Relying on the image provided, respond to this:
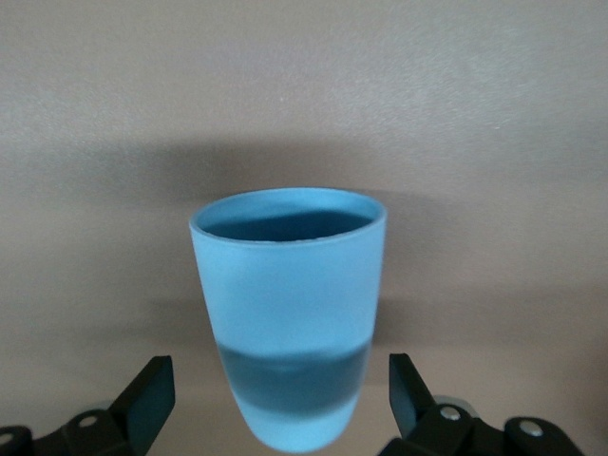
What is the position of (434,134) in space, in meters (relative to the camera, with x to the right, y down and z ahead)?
(0.058, -0.043, 0.165)

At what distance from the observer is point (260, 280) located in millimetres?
126

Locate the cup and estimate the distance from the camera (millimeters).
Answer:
(289, 310), 130 millimeters

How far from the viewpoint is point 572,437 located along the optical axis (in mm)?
206

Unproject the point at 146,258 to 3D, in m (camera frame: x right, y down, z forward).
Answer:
(-0.082, 0.015, 0.187)

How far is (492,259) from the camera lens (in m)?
0.18

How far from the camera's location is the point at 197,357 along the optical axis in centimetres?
20.2

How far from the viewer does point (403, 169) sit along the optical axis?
0.17m

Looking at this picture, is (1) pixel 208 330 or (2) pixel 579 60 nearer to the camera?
(2) pixel 579 60

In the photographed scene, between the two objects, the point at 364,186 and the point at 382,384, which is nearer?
the point at 364,186

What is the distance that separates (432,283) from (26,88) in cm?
21.4

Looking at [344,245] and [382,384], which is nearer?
[344,245]

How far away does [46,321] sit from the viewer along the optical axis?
7.87 inches

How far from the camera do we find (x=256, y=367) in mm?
141

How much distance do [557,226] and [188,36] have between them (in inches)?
7.51

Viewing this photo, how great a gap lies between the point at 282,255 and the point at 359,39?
10.1 centimetres

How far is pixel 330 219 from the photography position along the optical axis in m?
0.18
